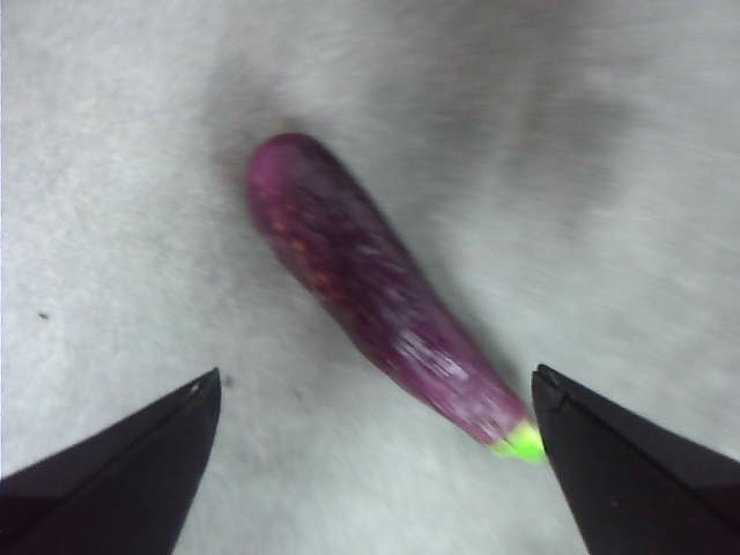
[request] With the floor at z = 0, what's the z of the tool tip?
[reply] 0.093 m.
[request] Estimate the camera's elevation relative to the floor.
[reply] 0.222 m.
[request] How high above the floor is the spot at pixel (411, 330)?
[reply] 0.031 m.
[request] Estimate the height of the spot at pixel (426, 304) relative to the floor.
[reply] 0.030 m.
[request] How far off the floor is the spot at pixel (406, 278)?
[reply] 0.031 m.
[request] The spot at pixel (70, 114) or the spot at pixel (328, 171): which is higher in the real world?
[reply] The spot at pixel (328, 171).
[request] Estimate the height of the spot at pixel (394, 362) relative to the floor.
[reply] 0.024 m.
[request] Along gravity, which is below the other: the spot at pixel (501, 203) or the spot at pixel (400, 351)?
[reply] The spot at pixel (501, 203).
